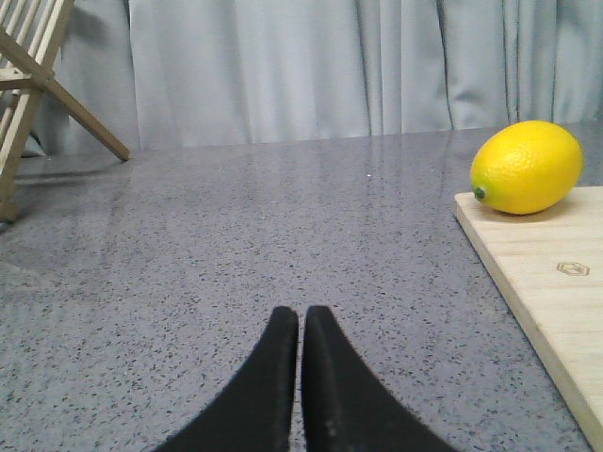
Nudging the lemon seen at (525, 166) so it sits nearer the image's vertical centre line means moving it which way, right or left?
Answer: left
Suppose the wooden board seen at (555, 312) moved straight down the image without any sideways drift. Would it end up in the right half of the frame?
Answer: yes
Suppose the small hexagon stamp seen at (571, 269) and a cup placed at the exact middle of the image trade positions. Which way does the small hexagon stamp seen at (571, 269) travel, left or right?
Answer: left
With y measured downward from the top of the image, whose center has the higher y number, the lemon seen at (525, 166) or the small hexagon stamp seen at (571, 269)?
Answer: the small hexagon stamp
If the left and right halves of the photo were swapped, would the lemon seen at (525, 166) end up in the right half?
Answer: no
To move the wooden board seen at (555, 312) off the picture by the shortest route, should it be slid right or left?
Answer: right
